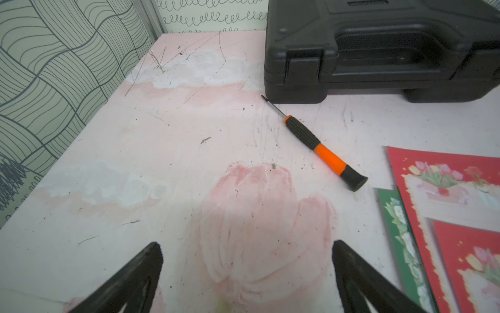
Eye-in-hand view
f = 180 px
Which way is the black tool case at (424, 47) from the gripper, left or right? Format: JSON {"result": "right"}
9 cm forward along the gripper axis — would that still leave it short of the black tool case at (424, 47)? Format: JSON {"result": true}
